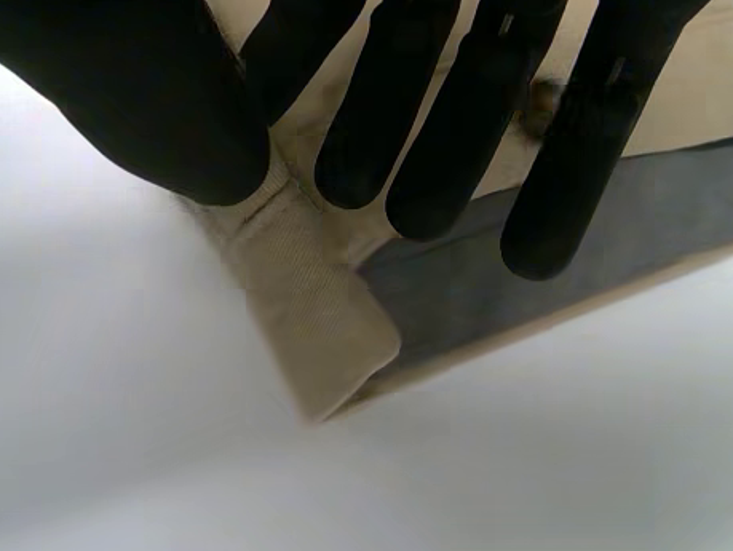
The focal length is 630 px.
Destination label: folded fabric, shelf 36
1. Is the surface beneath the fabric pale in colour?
Yes, it is.
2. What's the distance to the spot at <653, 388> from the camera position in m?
0.212 m
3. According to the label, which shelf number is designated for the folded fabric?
Shelf 36
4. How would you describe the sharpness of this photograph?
The image is somewhat soft and lacks fine detail.
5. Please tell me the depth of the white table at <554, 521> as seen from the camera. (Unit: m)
0.208 m
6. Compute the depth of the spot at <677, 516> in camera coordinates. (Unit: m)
0.211 m
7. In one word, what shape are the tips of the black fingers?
Rounded
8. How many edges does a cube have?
Twelve edges
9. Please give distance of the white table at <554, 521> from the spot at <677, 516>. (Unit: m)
0.041 m
